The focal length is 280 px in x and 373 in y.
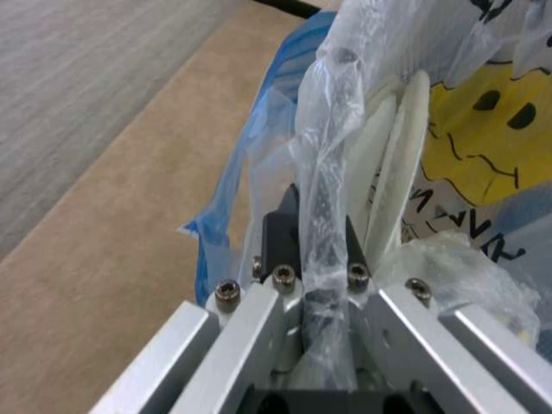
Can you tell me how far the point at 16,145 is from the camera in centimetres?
62.0

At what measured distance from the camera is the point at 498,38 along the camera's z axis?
0.15m

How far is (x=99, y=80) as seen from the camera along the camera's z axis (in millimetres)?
793

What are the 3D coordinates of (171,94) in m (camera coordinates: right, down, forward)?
(-0.295, -0.236, 0.799)

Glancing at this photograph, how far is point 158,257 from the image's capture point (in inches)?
20.30

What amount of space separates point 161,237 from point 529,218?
0.52m

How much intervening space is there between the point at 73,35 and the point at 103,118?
1.236ft

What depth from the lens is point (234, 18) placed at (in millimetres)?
1152

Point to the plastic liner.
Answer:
(325, 173)

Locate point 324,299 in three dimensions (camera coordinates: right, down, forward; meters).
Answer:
(0.016, 0.023, 0.094)

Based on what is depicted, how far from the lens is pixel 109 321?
447mm

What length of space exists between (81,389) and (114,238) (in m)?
0.20

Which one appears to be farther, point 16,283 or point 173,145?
point 173,145

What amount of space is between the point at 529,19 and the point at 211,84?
2.661 ft

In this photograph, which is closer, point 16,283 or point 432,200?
point 432,200

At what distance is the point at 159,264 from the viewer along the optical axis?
509 millimetres

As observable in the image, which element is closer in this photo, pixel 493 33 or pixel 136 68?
pixel 493 33

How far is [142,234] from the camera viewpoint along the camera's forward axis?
0.54 meters
